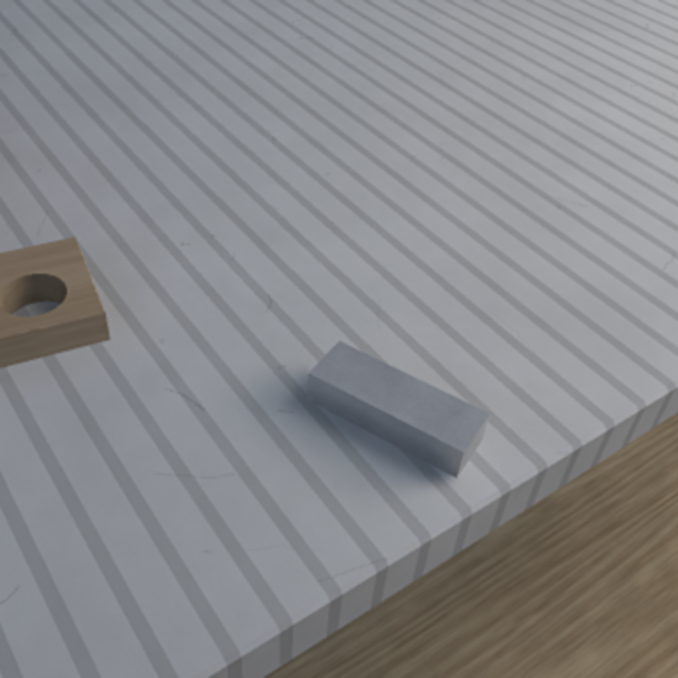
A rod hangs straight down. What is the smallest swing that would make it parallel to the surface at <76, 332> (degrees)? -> 0
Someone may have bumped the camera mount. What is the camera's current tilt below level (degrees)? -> 44
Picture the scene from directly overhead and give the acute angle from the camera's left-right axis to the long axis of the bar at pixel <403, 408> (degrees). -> 32
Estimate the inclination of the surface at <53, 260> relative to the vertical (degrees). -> 90
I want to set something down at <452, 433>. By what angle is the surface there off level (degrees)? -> 1
